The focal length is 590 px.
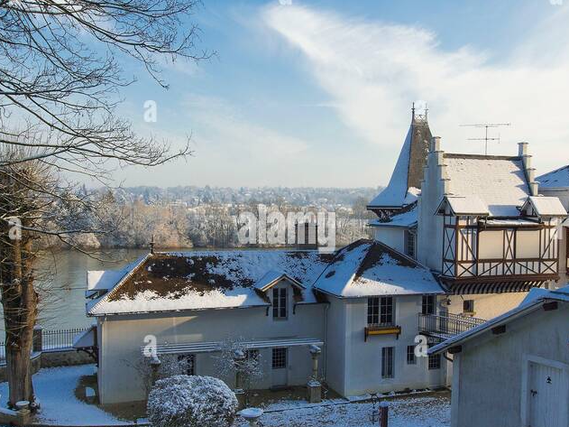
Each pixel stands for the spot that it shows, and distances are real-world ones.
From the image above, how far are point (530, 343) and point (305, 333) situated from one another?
12772mm

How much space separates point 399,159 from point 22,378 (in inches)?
971

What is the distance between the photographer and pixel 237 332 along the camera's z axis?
22.7 m

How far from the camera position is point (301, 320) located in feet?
78.0

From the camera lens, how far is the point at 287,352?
23.4 metres

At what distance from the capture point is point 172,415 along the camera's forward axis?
40.7 feet

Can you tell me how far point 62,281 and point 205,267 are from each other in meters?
24.4

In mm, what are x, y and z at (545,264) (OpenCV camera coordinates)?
(11325, 2289, 25369)

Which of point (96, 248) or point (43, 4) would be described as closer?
point (43, 4)

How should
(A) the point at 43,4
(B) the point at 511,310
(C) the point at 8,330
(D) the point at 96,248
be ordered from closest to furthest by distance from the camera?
(A) the point at 43,4 < (D) the point at 96,248 < (B) the point at 511,310 < (C) the point at 8,330

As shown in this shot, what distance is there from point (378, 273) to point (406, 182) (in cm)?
1203

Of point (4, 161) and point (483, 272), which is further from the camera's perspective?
point (483, 272)

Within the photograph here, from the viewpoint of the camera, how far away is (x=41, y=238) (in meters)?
15.0

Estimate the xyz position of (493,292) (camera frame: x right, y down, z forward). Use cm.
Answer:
(905, 344, 2515)

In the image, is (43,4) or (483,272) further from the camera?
(483,272)

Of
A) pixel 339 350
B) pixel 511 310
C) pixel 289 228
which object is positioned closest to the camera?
pixel 511 310

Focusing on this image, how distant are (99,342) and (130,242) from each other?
28.6ft

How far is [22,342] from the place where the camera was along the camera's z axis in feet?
61.7

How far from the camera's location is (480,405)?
12889 millimetres

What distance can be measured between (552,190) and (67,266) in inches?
1482

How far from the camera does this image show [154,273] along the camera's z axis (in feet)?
74.8

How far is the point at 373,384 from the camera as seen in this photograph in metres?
22.7

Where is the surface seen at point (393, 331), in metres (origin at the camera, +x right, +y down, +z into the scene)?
(4.34, 4.73, 22.95)
